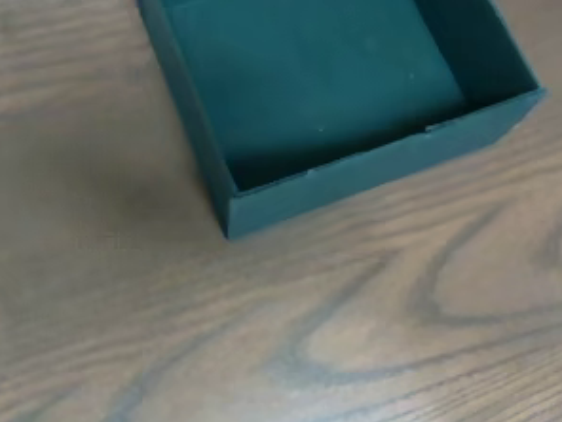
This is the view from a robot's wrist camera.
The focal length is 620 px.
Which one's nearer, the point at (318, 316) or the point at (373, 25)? The point at (318, 316)
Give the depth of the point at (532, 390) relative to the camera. ~0.391 metres
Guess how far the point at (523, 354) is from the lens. ~0.398 metres
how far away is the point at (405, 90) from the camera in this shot ~0.450 metres
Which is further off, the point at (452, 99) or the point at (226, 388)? The point at (452, 99)
